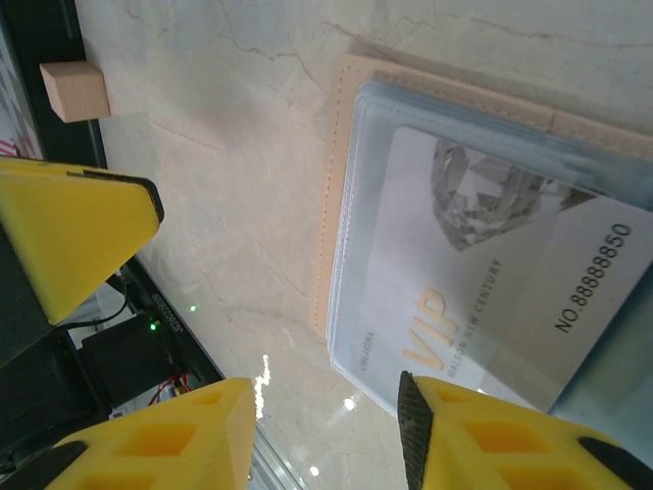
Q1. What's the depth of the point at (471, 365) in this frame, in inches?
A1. approximately 4.0 in

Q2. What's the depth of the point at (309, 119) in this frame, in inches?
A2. approximately 5.2 in

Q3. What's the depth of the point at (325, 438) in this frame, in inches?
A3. approximately 8.0 in

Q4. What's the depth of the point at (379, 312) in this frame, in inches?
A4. approximately 4.8 in

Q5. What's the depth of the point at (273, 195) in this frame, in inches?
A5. approximately 6.4 in

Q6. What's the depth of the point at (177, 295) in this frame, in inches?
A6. approximately 12.5 in

